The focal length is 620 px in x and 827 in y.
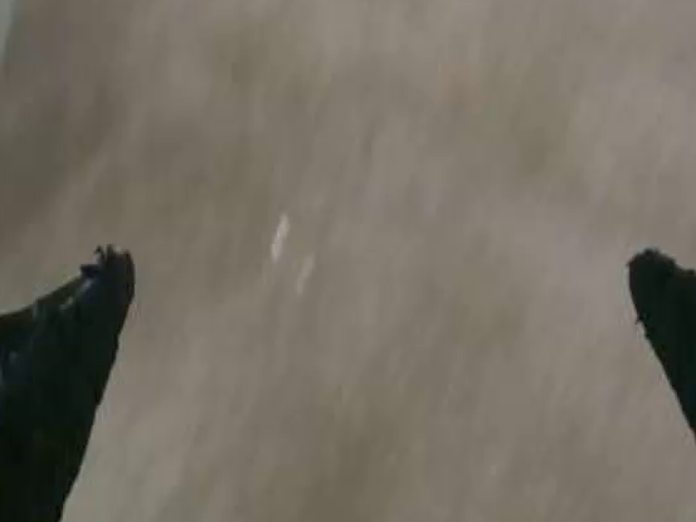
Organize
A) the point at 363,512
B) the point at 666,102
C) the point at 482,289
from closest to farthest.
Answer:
1. the point at 363,512
2. the point at 482,289
3. the point at 666,102

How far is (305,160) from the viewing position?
0.46 meters

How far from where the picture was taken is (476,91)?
0.49m

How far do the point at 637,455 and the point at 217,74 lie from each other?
1.221 ft

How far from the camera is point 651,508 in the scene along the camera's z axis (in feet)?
1.14

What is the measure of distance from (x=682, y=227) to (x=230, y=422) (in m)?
0.33

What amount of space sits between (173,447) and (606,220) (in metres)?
0.31

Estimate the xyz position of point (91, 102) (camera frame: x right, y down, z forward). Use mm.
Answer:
(-209, -96, 493)

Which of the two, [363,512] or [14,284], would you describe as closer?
[363,512]

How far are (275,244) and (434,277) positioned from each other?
0.11 meters

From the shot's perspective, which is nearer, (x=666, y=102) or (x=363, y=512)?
(x=363, y=512)

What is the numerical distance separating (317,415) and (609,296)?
20.2cm

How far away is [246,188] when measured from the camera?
1.483ft

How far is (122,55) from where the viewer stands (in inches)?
20.36

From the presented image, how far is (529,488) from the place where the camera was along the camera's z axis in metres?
0.35

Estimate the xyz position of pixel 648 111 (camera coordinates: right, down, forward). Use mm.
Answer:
(234, -87, 483)

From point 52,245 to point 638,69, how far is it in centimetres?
46.5

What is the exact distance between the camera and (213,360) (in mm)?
390

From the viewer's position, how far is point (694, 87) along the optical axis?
49.4 cm

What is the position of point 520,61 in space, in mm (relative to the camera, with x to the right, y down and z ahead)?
(141, -123, 508)

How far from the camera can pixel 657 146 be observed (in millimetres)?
466

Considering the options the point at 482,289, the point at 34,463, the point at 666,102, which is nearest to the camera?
the point at 34,463

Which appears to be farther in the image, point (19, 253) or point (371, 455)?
point (19, 253)
